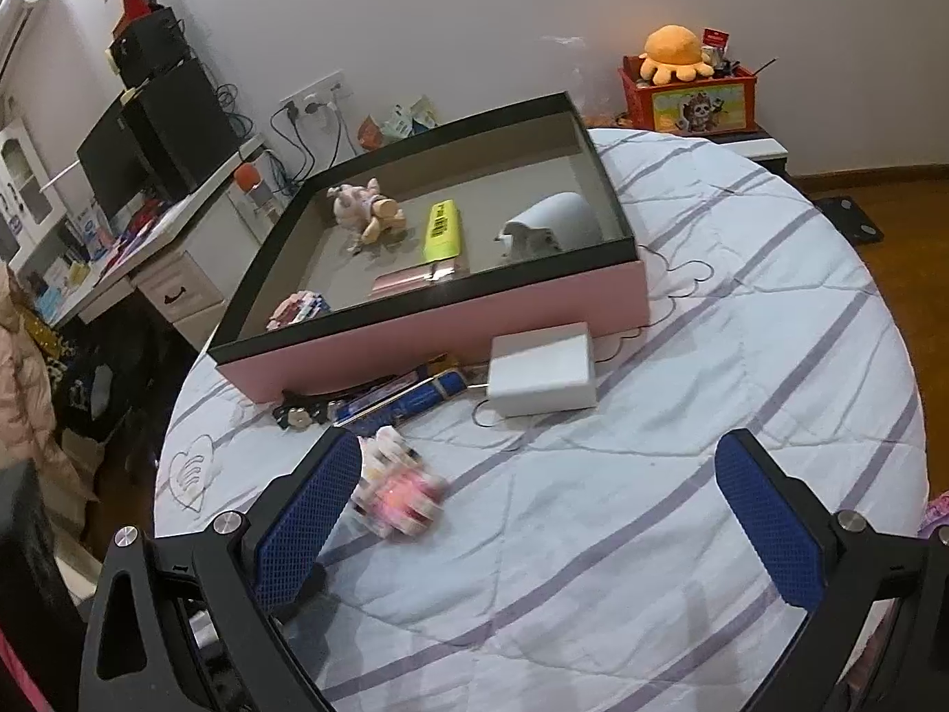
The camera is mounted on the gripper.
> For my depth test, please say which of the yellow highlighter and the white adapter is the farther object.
the yellow highlighter
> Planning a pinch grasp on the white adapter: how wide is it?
5.1 centimeters
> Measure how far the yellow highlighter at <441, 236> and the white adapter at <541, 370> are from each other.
14.8 centimeters
